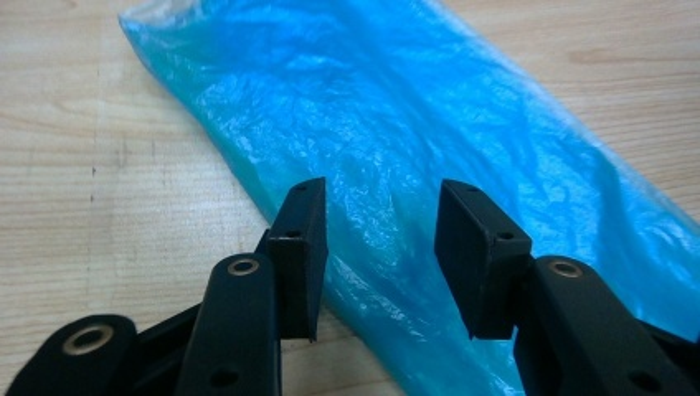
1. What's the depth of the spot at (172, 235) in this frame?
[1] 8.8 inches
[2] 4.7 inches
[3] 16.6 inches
[2] 4.7 inches
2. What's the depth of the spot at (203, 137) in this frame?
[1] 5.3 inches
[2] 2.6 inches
[1] 5.3 inches
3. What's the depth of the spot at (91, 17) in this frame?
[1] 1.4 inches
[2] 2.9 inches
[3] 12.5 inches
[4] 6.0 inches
[4] 6.0 inches
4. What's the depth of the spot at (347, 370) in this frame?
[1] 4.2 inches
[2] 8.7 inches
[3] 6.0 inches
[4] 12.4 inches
[1] 4.2 inches
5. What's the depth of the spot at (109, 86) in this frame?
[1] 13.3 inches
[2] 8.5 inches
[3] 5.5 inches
[3] 5.5 inches
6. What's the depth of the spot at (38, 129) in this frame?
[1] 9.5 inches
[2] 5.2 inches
[2] 5.2 inches
